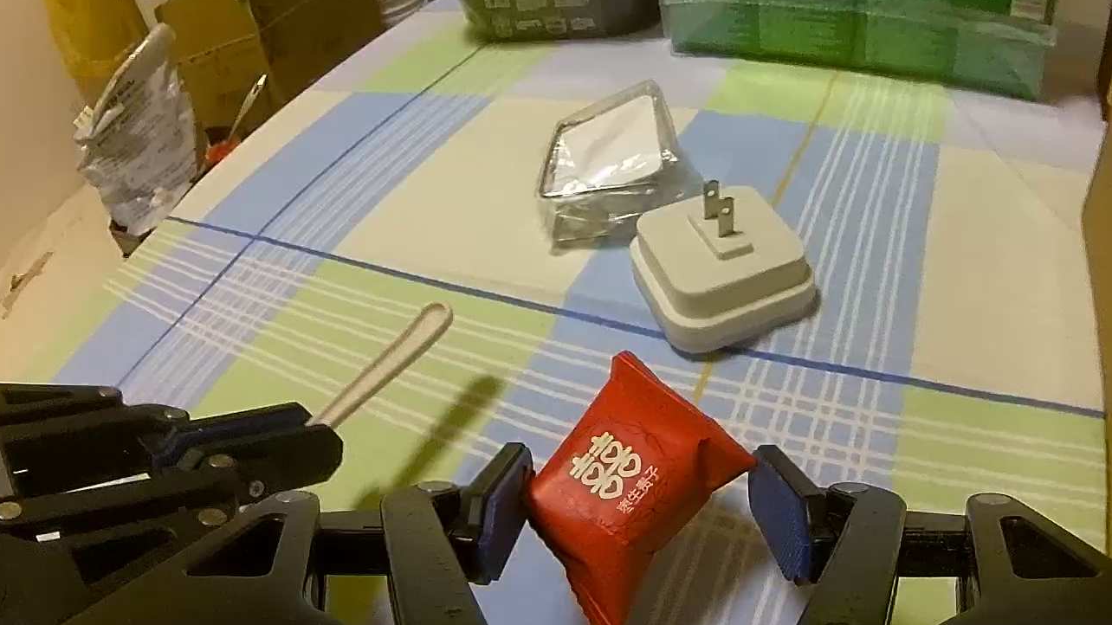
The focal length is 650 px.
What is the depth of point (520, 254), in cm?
28.3
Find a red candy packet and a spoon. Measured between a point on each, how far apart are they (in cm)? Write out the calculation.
Red candy packet: at (635, 483), depth ≈ 12.2 cm
Spoon: at (392, 363), depth ≈ 24.5 cm
Gap across the image ≈ 9.8 cm
Depth gap = 24.5 - 12.2 = 12.3 cm
Total distance = √(gap across the image² + depth gap²) = √(9.8² + 12.3²) = 15.7 cm
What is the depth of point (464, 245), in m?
0.29
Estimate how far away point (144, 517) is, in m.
0.09
